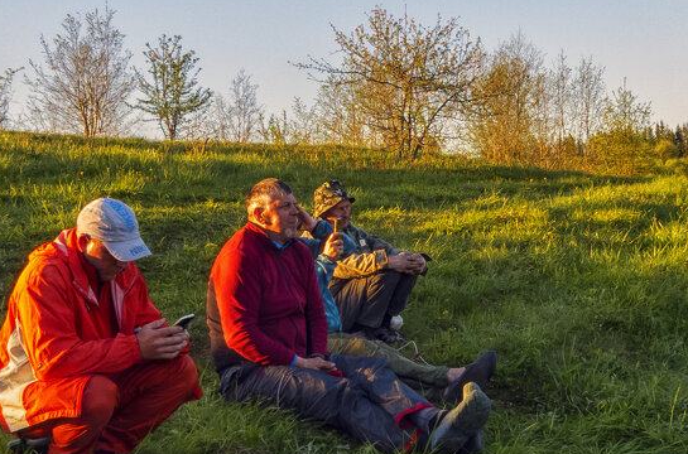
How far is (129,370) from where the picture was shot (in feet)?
10.6

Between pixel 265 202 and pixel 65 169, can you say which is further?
pixel 65 169

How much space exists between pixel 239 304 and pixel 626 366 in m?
2.91

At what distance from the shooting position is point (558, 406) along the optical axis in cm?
466

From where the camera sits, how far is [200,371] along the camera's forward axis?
5.14 m

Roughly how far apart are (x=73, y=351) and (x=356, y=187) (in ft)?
37.9

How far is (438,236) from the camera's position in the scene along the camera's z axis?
8999mm

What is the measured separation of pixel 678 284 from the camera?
6456 mm

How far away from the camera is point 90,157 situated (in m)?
13.5

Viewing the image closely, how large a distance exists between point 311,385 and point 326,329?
23.9 inches

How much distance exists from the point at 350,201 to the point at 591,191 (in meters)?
7.46

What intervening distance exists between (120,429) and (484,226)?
22.8 ft

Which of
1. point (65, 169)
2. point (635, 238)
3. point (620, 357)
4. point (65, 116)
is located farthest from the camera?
point (65, 116)

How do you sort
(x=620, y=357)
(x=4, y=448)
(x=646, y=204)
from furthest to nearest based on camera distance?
1. (x=646, y=204)
2. (x=620, y=357)
3. (x=4, y=448)

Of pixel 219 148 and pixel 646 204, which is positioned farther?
pixel 219 148

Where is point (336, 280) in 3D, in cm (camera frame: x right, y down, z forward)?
(-6, 42, 571)

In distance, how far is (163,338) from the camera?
3.10 m

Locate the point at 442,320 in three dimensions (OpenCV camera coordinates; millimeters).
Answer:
(879, 823, 6320)

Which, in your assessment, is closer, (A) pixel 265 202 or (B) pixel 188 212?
(A) pixel 265 202

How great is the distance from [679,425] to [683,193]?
318 inches

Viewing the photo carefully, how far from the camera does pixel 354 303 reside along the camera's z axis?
5.56 m

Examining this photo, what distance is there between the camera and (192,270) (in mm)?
7632

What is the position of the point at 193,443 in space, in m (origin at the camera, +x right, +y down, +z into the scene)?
(-0.74, 1.07, 3.60)
